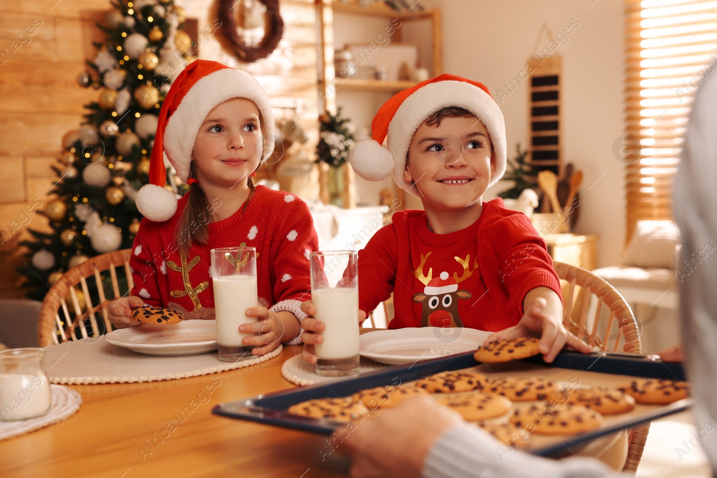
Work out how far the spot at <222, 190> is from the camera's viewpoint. ~1.82 meters
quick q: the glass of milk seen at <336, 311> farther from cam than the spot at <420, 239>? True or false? false
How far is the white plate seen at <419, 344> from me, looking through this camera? ~1.37 meters
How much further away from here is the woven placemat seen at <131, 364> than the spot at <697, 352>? ~0.49 meters
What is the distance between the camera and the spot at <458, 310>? ~1.56 meters
